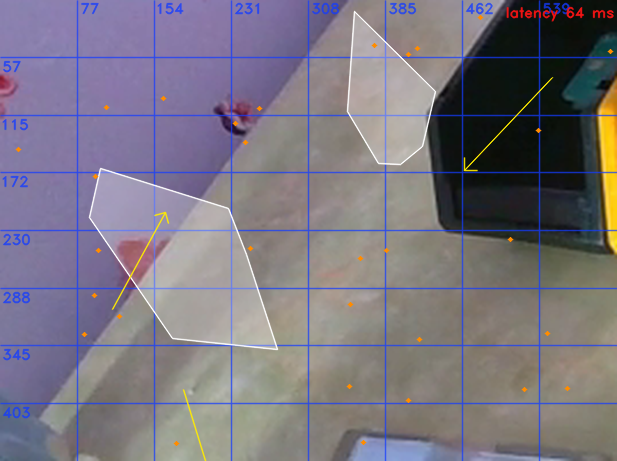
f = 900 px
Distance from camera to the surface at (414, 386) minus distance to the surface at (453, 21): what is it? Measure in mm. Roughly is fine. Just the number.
-242
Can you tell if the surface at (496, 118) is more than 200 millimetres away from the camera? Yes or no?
yes
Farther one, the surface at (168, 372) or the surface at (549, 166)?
surface at (168, 372)
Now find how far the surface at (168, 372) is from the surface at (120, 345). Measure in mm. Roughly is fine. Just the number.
94
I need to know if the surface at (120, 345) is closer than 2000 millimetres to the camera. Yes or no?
yes
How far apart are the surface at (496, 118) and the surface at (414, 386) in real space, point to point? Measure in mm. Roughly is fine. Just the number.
157
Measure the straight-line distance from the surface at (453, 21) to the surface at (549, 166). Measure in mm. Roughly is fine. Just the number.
254
